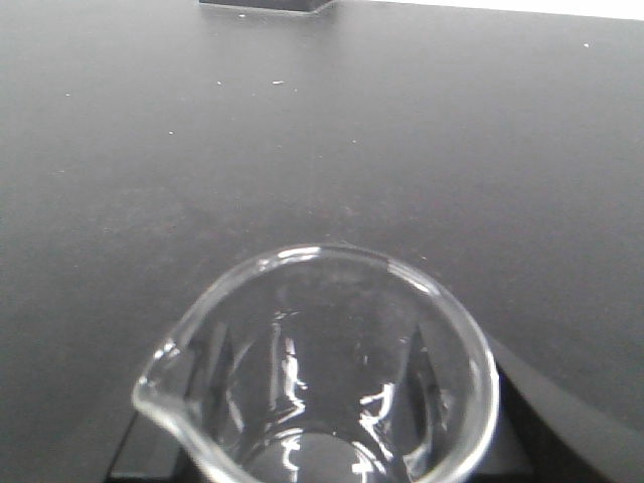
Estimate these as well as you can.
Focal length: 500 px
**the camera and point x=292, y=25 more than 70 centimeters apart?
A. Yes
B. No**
B

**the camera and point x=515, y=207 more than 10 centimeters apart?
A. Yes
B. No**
A

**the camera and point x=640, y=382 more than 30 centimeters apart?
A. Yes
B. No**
B

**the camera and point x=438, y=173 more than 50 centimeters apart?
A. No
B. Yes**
A

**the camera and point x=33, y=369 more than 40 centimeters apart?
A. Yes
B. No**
B

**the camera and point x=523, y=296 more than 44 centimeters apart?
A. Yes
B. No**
B

